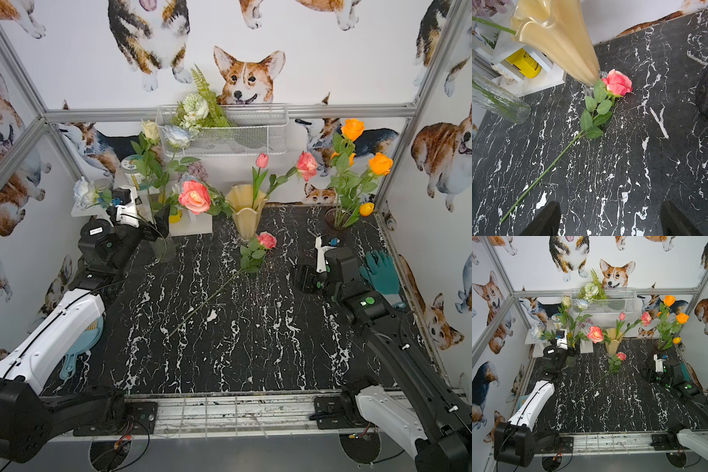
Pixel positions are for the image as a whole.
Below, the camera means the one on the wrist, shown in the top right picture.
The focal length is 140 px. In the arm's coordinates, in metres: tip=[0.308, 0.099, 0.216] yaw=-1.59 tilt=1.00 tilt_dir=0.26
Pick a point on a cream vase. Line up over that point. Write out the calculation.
Cream vase: pixel (557, 36)
Spot straight below the gripper: (657, 207)
Error right in the picture ≈ -0.102 m
Error up in the picture ≈ 0.233 m
Picture right, in the arm's axes = (cos(yaw), sin(yaw)) = (cos(-1.59), sin(-1.59)) = (-0.019, -1.000)
Picture up, in the arm's axes = (-sin(yaw), cos(yaw)) = (1.000, -0.019)
Move = error right × picture right + error up × picture up = -0.102 × (-0.019, -1.000) + 0.233 × (1.000, -0.019) = (0.235, 0.098) m
Target = tip + move = (0.308, 0.099) + (0.235, 0.098) = (0.543, 0.197) m
Length of the move = √(0.235² + 0.098²) = 0.255 m
Lined up already (within 0.02 m)? 0.255 ≥ 0.02, so no
